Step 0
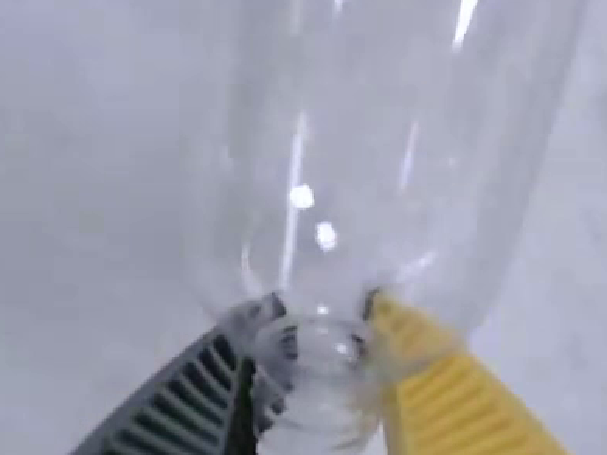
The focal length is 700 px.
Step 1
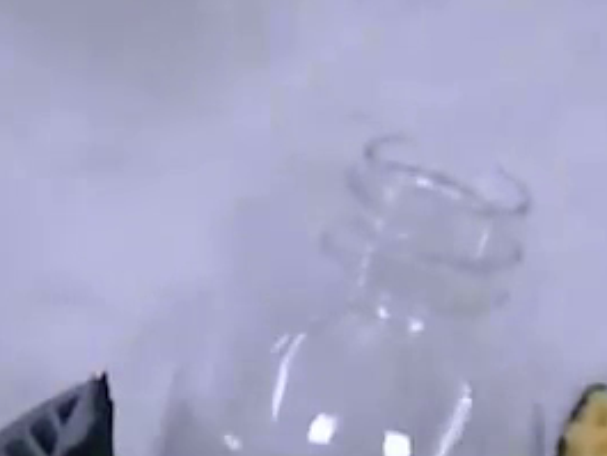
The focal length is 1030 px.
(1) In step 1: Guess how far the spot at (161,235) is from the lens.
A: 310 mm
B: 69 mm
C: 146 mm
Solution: C
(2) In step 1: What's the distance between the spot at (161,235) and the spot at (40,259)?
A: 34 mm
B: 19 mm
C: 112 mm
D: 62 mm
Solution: B
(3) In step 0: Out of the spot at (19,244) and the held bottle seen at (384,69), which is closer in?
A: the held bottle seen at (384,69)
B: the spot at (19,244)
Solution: A
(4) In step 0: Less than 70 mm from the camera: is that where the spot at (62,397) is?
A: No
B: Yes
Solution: A
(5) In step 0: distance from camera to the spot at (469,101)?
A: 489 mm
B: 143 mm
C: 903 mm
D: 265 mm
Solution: B
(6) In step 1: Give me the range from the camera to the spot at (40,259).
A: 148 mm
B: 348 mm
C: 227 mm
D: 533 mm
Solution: A
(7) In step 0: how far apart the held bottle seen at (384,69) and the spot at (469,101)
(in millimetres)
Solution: 19 mm
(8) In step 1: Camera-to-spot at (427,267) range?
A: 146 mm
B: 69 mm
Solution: A
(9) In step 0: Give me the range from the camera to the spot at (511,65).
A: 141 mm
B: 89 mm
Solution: A
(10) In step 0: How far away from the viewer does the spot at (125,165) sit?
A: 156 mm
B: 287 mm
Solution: A
